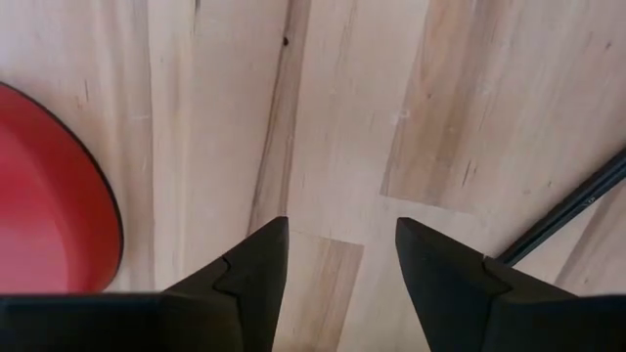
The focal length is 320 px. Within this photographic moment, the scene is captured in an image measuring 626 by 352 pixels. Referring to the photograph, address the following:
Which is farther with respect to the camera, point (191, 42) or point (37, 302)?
point (191, 42)

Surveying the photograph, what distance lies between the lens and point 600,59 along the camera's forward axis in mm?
114

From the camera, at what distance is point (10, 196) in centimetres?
14.6

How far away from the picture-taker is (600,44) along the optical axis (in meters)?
0.112

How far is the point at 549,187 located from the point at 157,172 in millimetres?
180

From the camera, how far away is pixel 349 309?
0.172 meters

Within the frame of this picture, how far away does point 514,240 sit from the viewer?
0.144 metres

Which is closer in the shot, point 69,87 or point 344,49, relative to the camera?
point 344,49

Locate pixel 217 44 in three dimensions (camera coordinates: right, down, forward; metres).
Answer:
(-0.041, -0.056, 0.132)

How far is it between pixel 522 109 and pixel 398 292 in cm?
10.3

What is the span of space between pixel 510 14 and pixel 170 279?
206mm

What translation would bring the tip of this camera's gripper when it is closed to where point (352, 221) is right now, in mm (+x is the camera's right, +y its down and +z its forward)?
(8, 1, 43)

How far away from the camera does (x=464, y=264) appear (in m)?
0.070

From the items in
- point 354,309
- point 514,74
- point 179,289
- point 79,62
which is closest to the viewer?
point 179,289

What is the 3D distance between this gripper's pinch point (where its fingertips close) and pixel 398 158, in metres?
0.048

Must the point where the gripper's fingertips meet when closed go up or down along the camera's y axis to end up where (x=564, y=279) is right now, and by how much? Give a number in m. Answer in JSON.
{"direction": "down", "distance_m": 0.028}

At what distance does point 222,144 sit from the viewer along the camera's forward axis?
148 mm

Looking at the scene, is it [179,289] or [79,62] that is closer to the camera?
[179,289]

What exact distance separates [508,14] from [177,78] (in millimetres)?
134

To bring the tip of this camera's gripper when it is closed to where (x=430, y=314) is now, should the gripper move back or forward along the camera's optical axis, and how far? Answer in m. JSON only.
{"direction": "back", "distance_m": 0.028}

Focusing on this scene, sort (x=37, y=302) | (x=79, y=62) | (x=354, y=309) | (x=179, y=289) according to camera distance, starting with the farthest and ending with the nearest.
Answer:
1. (x=354, y=309)
2. (x=79, y=62)
3. (x=179, y=289)
4. (x=37, y=302)

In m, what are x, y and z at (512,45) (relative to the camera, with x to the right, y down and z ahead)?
(0.073, -0.050, 0.116)

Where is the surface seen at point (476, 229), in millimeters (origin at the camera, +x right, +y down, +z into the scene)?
(74, 23, 144)

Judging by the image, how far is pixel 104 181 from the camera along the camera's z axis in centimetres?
16.4

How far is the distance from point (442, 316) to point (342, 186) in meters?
0.079

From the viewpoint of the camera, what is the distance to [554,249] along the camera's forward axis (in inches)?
5.62

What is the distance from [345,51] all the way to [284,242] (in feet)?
0.259
